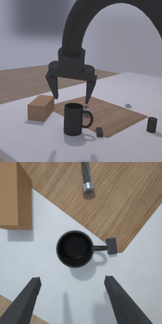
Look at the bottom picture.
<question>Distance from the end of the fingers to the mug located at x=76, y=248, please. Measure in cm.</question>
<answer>13.2</answer>
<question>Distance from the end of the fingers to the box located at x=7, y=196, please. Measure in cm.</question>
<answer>21.2</answer>
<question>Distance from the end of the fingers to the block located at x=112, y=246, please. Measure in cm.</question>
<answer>15.4</answer>
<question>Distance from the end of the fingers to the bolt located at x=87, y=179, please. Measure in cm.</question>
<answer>23.1</answer>
